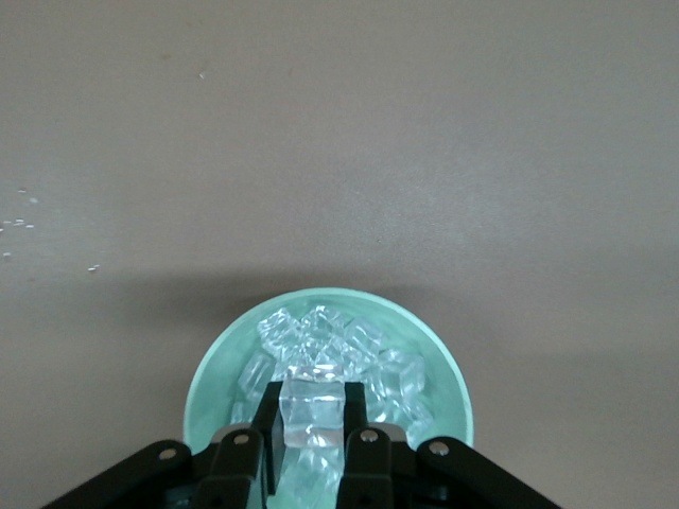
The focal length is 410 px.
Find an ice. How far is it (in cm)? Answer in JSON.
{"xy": [312, 398], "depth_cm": 13.9}
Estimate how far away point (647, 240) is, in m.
0.239
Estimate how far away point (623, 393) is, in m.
0.241
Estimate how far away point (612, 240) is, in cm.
23.9
